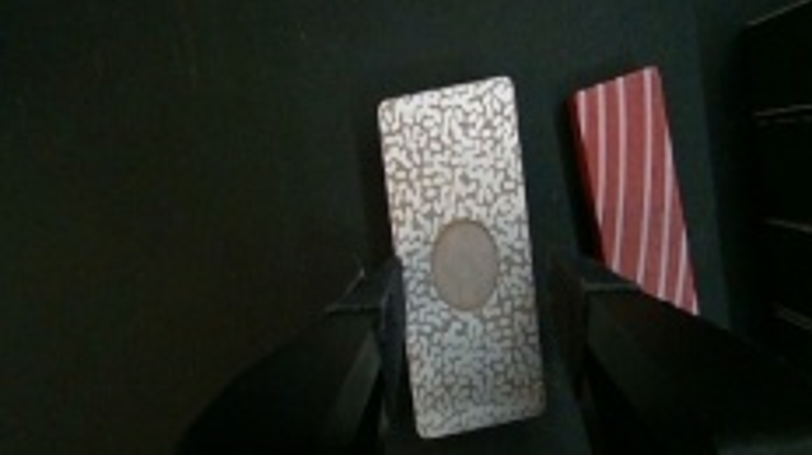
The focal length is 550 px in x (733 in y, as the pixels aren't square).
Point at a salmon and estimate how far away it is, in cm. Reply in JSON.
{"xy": [635, 194], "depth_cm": 15.9}
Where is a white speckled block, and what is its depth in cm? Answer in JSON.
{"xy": [474, 264], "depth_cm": 15.0}
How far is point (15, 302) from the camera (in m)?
0.17
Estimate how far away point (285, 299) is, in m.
0.17
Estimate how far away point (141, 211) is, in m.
0.17
